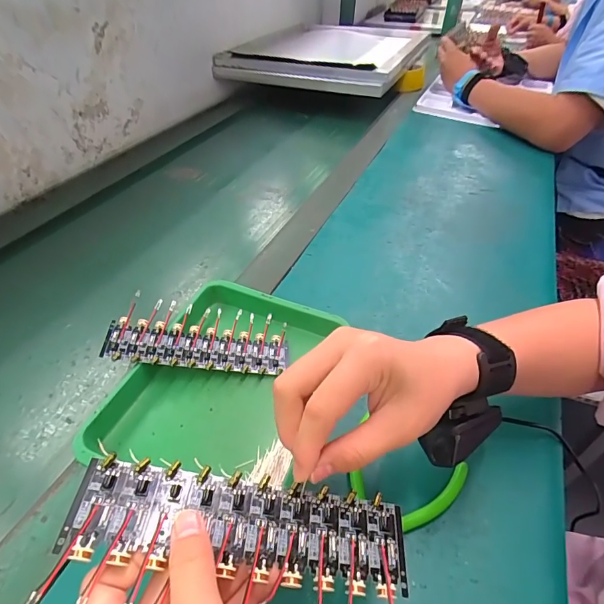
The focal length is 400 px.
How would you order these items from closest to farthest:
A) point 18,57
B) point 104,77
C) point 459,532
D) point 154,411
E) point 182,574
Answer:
point 182,574 < point 459,532 < point 154,411 < point 18,57 < point 104,77

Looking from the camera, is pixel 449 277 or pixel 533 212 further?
pixel 533 212

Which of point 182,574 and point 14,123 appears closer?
point 182,574

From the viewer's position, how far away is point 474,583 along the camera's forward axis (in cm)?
26.6

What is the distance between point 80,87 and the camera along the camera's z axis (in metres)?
0.667

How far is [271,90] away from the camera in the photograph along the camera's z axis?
3.023 ft

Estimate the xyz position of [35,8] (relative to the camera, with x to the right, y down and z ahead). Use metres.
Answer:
(-0.376, -0.414, 0.563)

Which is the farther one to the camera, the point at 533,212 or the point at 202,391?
the point at 533,212

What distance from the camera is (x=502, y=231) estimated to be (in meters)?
0.566

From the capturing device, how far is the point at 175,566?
16.4 centimetres

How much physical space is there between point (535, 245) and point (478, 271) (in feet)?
0.331

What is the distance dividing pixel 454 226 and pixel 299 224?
0.223 meters

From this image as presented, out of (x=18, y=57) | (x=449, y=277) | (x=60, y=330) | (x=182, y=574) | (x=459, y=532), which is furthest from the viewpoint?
(x=18, y=57)

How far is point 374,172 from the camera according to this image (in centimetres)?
68.4

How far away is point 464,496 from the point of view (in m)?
0.302

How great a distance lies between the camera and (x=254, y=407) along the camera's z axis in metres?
0.349

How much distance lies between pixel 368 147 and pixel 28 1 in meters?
0.572

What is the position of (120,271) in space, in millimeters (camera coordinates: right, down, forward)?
(-245, -41, 538)

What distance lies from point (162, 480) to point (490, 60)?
103.4 cm

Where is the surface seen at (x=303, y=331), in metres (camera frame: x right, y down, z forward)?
(0.002, 0.031, 0.415)

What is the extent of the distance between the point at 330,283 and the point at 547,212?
1.229 feet

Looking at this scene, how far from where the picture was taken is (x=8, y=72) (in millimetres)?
563

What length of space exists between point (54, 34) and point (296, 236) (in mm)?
479
